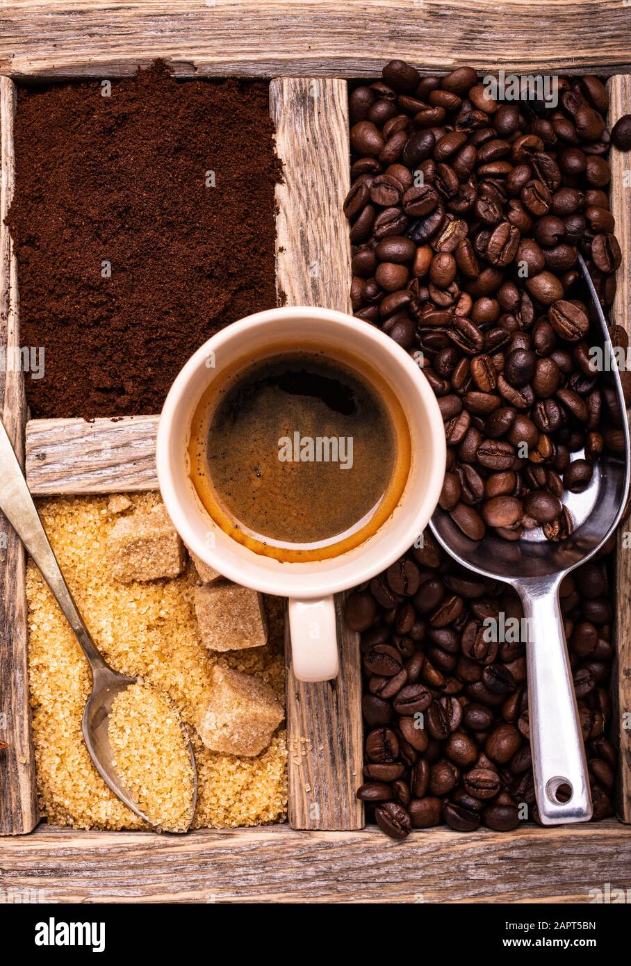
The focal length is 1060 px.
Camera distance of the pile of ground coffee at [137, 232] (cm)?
It's about 29.2 centimetres away.
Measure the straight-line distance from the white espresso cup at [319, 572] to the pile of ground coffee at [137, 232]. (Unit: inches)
Around 4.4 inches.
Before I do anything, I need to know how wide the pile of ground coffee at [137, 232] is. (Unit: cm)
I'd say 7.5 centimetres.
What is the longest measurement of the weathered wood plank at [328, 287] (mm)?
It measures roughly 211 millimetres.
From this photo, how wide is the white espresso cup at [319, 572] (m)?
About 0.066 metres across.
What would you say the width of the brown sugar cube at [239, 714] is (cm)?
I'd say 2.2 centimetres.
